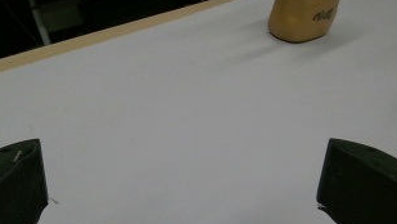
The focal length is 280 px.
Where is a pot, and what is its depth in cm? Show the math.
Pixel: (304, 16)
Edges: (269, 18), (333, 18)
Size in pixels = 333 - 269 = 64 px
Actual size ≈ 8.0 cm
Depth = focal length * actual size / size in pixels = 280 * 8.0 / 64 = 35.0 cm
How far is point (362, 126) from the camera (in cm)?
24.7
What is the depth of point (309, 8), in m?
0.340
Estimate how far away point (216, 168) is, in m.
0.223
